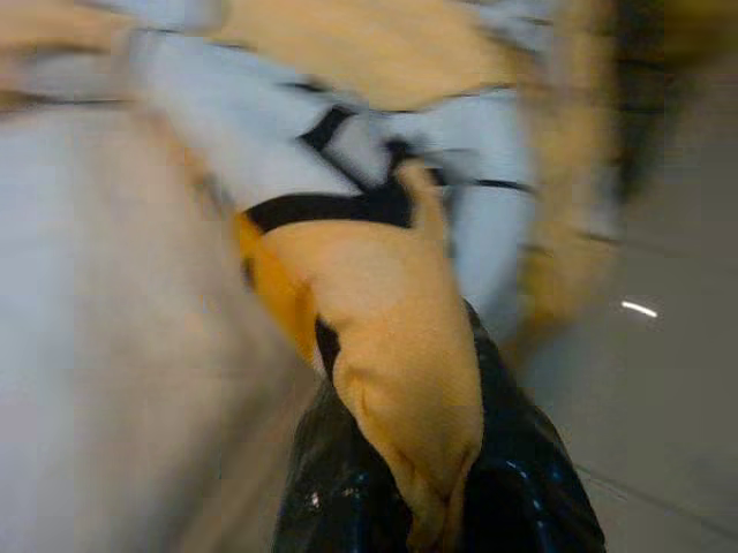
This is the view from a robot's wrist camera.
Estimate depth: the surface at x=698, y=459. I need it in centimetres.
about 82.3 centimetres
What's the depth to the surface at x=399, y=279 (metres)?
about 0.068 metres
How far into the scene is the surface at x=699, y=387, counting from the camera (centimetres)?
about 84.2 centimetres
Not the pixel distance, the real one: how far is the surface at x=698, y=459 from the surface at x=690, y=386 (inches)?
about 4.8 inches
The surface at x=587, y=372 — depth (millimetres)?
about 850 millimetres
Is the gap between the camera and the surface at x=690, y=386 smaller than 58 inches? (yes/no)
yes
